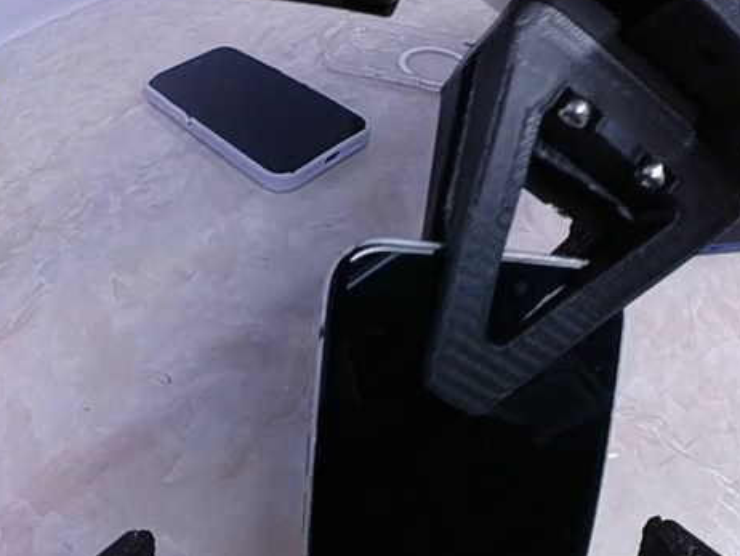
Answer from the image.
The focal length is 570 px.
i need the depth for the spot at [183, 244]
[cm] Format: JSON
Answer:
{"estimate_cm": 26.6}
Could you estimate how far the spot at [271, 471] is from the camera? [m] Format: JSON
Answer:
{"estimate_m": 0.197}
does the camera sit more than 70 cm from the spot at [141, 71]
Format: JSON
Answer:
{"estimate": false}
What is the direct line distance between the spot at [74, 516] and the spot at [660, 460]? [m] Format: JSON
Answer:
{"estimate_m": 0.232}
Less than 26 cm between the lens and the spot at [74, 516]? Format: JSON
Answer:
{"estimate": true}
